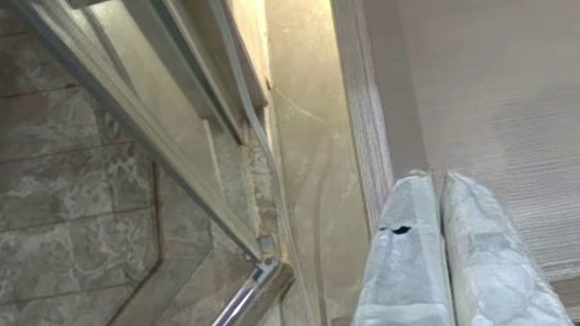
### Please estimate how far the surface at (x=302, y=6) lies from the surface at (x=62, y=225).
Around 32.4 cm.

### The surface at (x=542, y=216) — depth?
It's about 41.5 cm away.

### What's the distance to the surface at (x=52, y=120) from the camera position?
Maybe 70.7 cm.

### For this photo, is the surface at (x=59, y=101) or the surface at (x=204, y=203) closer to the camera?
It's the surface at (x=204, y=203).

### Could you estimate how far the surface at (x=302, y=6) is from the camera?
Around 74.1 cm.

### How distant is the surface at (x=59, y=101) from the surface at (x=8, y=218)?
Close to 12.4 cm.

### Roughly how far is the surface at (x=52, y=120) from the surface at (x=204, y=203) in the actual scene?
31.6 cm

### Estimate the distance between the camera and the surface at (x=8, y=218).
Looks like 67.4 cm.

